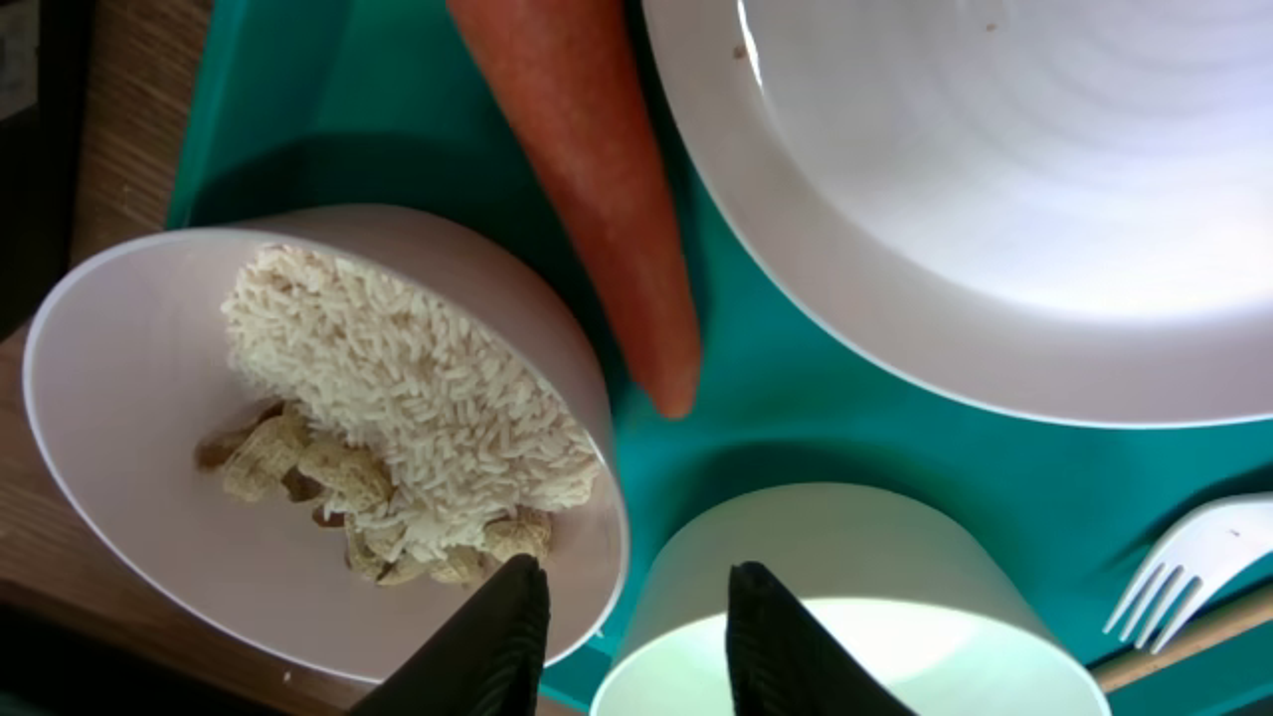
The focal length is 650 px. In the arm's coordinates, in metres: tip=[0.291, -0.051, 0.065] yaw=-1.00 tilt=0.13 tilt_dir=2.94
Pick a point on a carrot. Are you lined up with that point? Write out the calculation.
Carrot: pixel (595, 179)
Going straight down, the gripper lands at: (656, 385)
Error right in the picture ≈ -0.011 m
Error up in the picture ≈ 0.046 m
Picture right, in the arm's axes = (cos(yaw), sin(yaw)) = (cos(-1.00), sin(-1.00)) = (0.540, -0.841)
Picture up, in the arm's axes = (-sin(yaw), cos(yaw)) = (0.841, 0.540)
Move = error right × picture right + error up × picture up = -0.011 × (0.540, -0.841) + 0.046 × (0.841, 0.540) = (0.033, 0.034) m
Goal = tip + move = (0.291, -0.051) + (0.033, 0.034) = (0.324, -0.017) m
Length of the move = √(0.033² + 0.034²) = 0.047 m
Lined up (within 0.02 m)? 0.047 ≥ 0.02, so no
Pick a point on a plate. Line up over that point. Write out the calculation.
Plate: pixel (997, 199)
Going straight down, the gripper lands at: (656, 385)
Error right in the picture ≈ 0.065 m
Error up in the picture ≈ 0.040 m
Picture right, in the arm's axes = (cos(yaw), sin(yaw)) = (cos(-1.00), sin(-1.00)) = (0.540, -0.841)
Picture up, in the arm's axes = (-sin(yaw), cos(yaw)) = (0.841, 0.540)
Move = error right × picture right + error up × picture up = 0.065 × (0.540, -0.841) + 0.040 × (0.841, 0.540) = (0.069, -0.033) m
Goal = tip + move = (0.291, -0.051) + (0.069, -0.033) = (0.360, -0.084) m
Length of the move = √(0.069² + (-0.033)²) = 0.076 m
Lined up before moving (within 0.02 m)? 0.076 ≥ 0.02, so no
